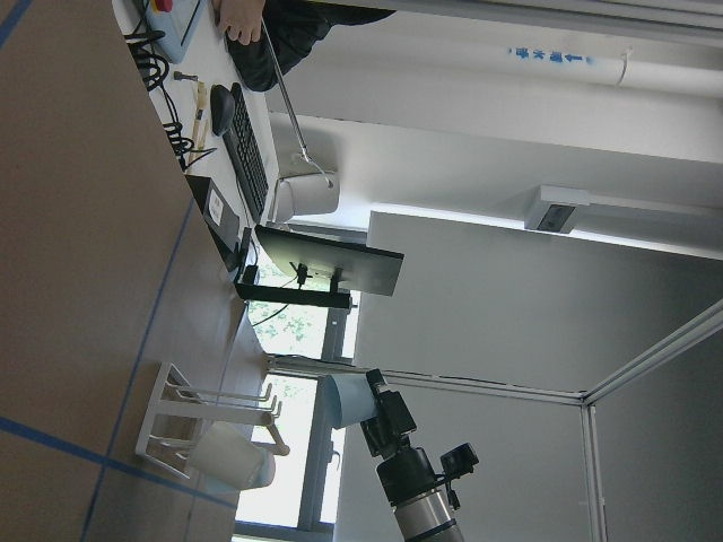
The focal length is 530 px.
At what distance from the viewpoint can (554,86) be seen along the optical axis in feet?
7.996

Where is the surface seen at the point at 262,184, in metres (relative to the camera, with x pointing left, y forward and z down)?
(0.298, 1.577, -0.269)

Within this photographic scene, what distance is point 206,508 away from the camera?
1068 millimetres

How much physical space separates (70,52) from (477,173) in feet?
7.563

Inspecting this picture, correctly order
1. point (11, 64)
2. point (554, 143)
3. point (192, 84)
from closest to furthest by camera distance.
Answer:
point (11, 64) → point (192, 84) → point (554, 143)

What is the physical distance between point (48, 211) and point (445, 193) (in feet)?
8.055

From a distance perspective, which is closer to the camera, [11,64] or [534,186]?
[11,64]

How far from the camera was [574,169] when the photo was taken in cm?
248.6

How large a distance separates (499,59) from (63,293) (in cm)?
229.3

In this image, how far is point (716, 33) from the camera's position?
0.452 m

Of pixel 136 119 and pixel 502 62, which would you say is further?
pixel 502 62

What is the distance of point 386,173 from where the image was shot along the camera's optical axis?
2.702 m

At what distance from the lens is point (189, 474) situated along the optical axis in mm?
931

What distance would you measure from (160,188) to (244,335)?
0.591 m

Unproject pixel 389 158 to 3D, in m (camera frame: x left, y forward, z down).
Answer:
(-0.134, 2.585, -0.568)

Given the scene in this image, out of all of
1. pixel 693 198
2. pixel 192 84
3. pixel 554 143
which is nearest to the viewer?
pixel 192 84

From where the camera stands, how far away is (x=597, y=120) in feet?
7.814

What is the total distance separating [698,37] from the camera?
46.0 centimetres

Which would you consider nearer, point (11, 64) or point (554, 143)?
point (11, 64)

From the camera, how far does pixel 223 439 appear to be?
72.4cm

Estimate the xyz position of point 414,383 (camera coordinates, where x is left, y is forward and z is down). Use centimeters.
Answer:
(-14.5, 146.7, 30.6)

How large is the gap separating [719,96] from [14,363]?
2.875m

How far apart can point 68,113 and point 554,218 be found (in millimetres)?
2567
